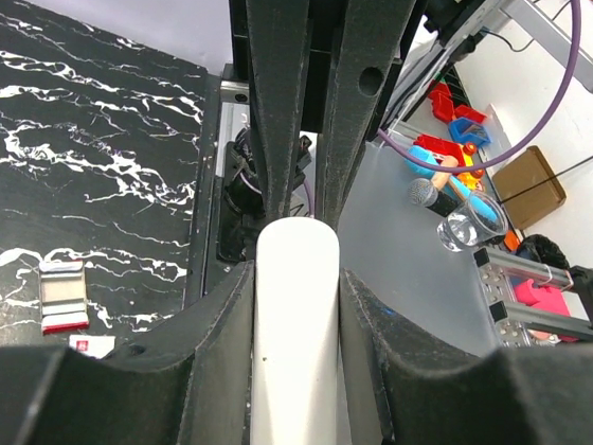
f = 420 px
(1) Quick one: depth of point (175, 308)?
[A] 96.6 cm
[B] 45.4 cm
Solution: [B] 45.4 cm
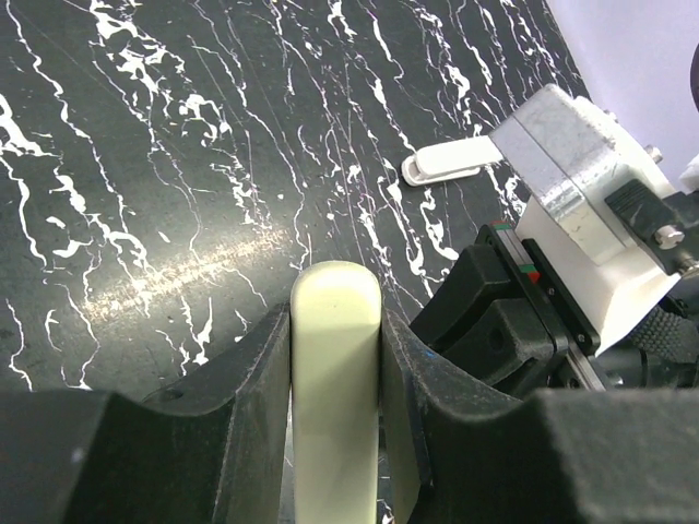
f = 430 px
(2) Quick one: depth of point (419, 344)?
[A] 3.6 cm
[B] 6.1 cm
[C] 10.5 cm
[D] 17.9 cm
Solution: [C] 10.5 cm
